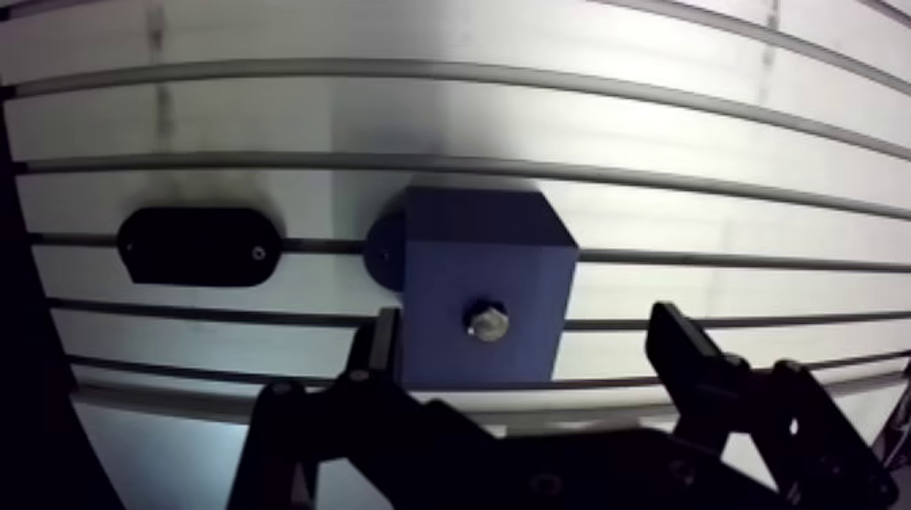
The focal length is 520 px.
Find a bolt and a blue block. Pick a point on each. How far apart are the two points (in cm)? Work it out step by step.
Bolt: pixel (488, 324), depth ~ 23.0 cm
Blue block: pixel (476, 244), depth ~ 21.7 cm
Gap in the image plane ~ 3.6 cm
Depth gap = 23.0 - 21.7 = 1.3 cm
Distance = sqrt(gap in the image plane**2 + depth gap**2) = sqrt(3.6**2 + 1.3**2) = 3.8 cm
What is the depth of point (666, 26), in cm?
24.0
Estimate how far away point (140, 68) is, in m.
0.24
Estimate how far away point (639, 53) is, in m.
0.25
